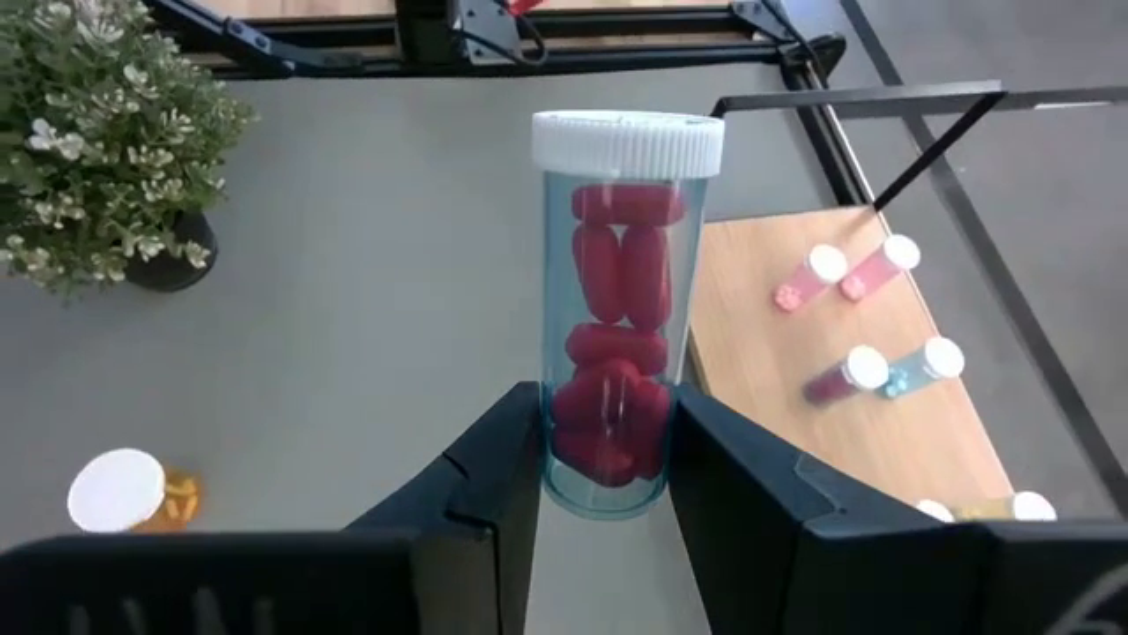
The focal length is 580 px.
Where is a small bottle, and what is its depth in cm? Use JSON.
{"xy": [894, 258], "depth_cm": 39.5}
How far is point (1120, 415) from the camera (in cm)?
137.8
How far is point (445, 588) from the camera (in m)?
0.04
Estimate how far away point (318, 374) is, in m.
0.42
